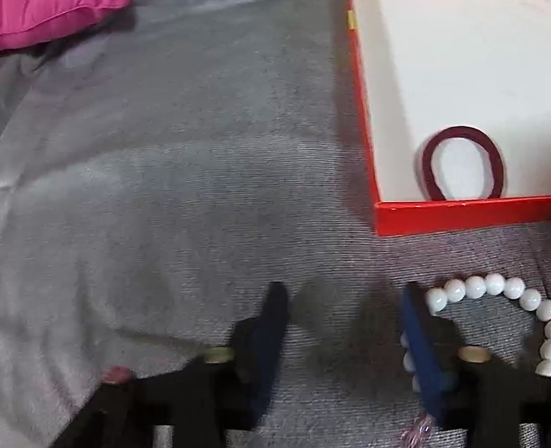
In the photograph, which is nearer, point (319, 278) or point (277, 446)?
point (277, 446)

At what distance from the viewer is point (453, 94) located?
17.1 cm

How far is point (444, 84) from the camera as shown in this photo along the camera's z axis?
6.94 inches

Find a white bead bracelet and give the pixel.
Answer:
[508,312]

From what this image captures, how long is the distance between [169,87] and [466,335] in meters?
0.247

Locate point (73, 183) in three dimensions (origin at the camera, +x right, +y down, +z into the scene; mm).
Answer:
(-141, -25, 205)

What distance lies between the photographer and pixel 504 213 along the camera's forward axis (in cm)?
12.1

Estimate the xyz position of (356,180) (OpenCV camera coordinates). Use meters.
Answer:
(0.040, -0.021, 0.162)

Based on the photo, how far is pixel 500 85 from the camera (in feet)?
0.541

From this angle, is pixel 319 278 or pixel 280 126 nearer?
pixel 319 278

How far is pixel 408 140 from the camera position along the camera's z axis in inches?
6.48

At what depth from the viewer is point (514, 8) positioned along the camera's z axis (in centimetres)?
19.8

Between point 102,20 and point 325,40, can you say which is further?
point 102,20

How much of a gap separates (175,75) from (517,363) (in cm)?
28.3

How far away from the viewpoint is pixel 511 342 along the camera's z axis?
107mm

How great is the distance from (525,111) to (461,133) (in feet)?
0.170

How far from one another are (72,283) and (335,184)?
0.515ft

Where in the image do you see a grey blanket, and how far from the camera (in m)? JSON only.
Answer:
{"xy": [148, 184], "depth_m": 0.187}

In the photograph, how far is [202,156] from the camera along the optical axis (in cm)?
18.8
